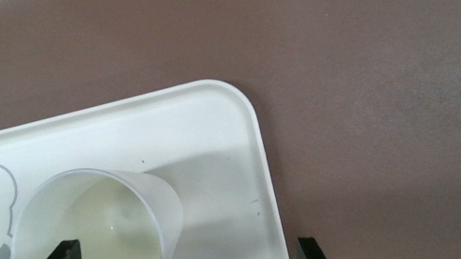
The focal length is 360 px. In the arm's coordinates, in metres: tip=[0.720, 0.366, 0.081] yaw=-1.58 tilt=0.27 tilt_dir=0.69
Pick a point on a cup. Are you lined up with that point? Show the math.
Cup: at (123, 214)
Going straight down, the gripper lands at: (216, 212)
Gap right in the image ≈ -0.065 m
Gap up in the image ≈ -0.003 m
Image right, in the arm's axes = (cos(yaw), sin(yaw)) = (cos(-1.58), sin(-1.58)) = (-0.009, -1.000)
Image up, in the arm's axes = (-sin(yaw), cos(yaw)) = (1.000, -0.009)
Move = gap right × image right + gap up × image up = -0.065 × (-0.009, -1.000) + (-0.003) × (1.000, -0.009) = (-0.002, 0.065) m
New position = tip + move = (0.720, 0.366) + (-0.002, 0.065) = (0.718, 0.431) m
Length of the move = √((-0.002)² + 0.065²) = 0.065 m
Lined up (within 0.02 m)? 0.065 ≥ 0.02, so no
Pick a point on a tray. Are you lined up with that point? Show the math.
Tray: at (192, 134)
Going straight down, the gripper lands at: (216, 212)
Gap right in the image ≈ -0.015 m
Gap up in the image ≈ 0.052 m
Image right, in the arm's axes = (cos(yaw), sin(yaw)) = (cos(-1.58), sin(-1.58)) = (-0.009, -1.000)
Image up, in the arm's axes = (-sin(yaw), cos(yaw)) = (1.000, -0.009)
Move = gap right × image right + gap up × image up = -0.015 × (-0.009, -1.000) + 0.052 × (1.000, -0.009) = (0.052, 0.015) m
New position = tip + move = (0.720, 0.366) + (0.052, 0.015) = (0.772, 0.381) m
Length of the move = √(0.052² + 0.015²) = 0.054 m
Lined up (within 0.02 m)? 0.054 ≥ 0.02, so no
